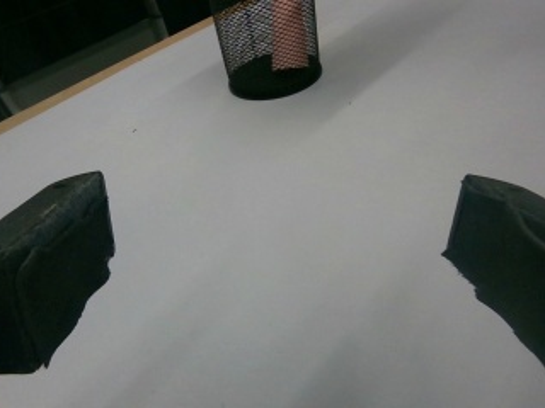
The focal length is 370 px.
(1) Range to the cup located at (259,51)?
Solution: 11.6 inches
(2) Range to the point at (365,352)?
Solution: 5.5 inches
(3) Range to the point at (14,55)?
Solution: 57.7 inches
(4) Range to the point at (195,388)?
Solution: 5.5 inches
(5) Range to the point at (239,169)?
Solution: 9.5 inches
